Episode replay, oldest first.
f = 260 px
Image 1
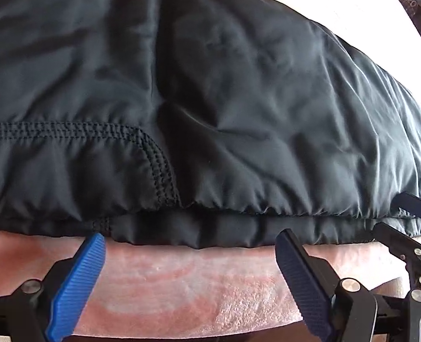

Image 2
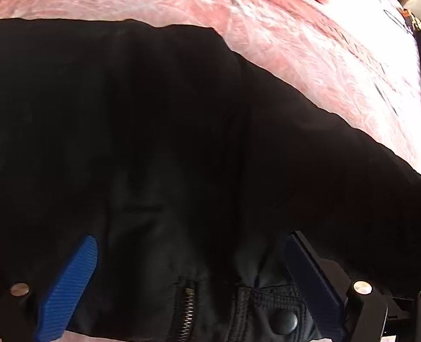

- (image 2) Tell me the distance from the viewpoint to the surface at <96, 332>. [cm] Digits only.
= 11.9
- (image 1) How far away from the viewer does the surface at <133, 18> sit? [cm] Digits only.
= 14.4
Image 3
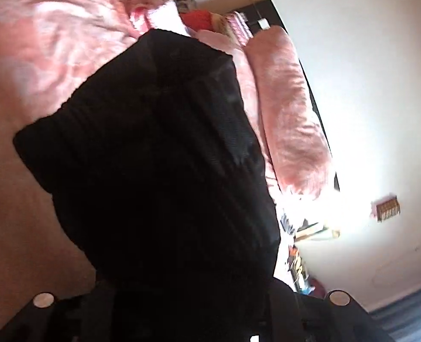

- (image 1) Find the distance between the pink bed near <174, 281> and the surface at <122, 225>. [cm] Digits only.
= 4.4
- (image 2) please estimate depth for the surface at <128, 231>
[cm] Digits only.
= 13.6
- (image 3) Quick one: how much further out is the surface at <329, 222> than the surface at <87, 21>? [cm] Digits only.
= 180.6
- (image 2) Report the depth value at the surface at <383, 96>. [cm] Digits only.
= 39.5
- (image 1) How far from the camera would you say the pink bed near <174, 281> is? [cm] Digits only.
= 13.8
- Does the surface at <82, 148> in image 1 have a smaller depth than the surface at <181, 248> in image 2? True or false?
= true
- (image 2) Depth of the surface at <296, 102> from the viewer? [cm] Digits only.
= 21.5
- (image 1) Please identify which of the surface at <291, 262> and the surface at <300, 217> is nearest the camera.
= surface at <291, 262>
